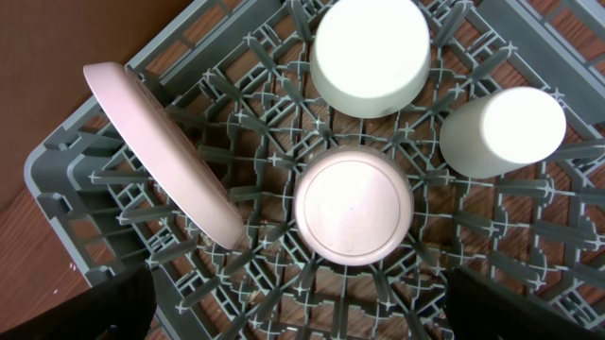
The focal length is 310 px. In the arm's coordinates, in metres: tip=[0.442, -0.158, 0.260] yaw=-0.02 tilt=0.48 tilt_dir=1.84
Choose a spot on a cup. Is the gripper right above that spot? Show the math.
Cup: pixel (371, 56)
Where the gripper would land: (330, 215)
Offset right in the picture ~ 0.035 m
Offset up in the picture ~ 0.138 m
Picture right, in the arm's axes = (cos(yaw), sin(yaw)) = (cos(-0.02), sin(-0.02)) = (1.000, -0.020)
Picture up, in the arm's axes = (-sin(yaw), cos(yaw)) = (0.020, 1.000)
Move = offset right * picture right + offset up * picture up = 0.035 * (1.000, -0.020) + 0.138 * (0.020, 1.000) = (0.038, 0.137) m
Target = tip + move = (0.442, -0.158) + (0.038, 0.137) = (0.480, -0.021) m
Length of the move = sqrt(0.038**2 + 0.137**2) = 0.142 m
Lined up (within 0.02 m)? 0.142 >= 0.02, so no
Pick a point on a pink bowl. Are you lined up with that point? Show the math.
Pink bowl: pixel (354, 199)
Where the gripper would land: (330, 215)
Offset right in the picture ~ 0.020 m
Offset up in the picture ~ 0.014 m
Picture right, in the arm's axes = (cos(yaw), sin(yaw)) = (cos(-0.02), sin(-0.02)) = (1.000, -0.020)
Picture up, in the arm's axes = (-sin(yaw), cos(yaw)) = (0.020, 1.000)
Move = offset right * picture right + offset up * picture up = 0.020 * (1.000, -0.020) + 0.014 * (0.020, 1.000) = (0.020, 0.014) m
Target = tip + move = (0.442, -0.158) + (0.020, 0.014) = (0.462, -0.144) m
Length of the move = sqrt(0.020**2 + 0.014**2) = 0.024 m
Lined up (within 0.02 m)? 0.024 >= 0.02, so no
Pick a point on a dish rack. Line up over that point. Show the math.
Dish rack: pixel (221, 66)
Where the gripper would land: (330, 215)
Offset right in the picture ~ -0.138 m
Offset up in the picture ~ 0.170 m
Picture right, in the arm's axes = (cos(yaw), sin(yaw)) = (cos(-0.02), sin(-0.02)) = (1.000, -0.020)
Picture up, in the arm's axes = (-sin(yaw), cos(yaw)) = (0.020, 1.000)
Move = offset right * picture right + offset up * picture up = -0.138 * (1.000, -0.020) + 0.170 * (0.020, 1.000) = (-0.135, 0.173) m
Target = tip + move = (0.442, -0.158) + (-0.135, 0.173) = (0.307, 0.015) m
Length of the move = sqrt((-0.135)**2 + 0.173**2) = 0.219 m
Lined up already (within 0.02 m)? 0.219 >= 0.02, so no
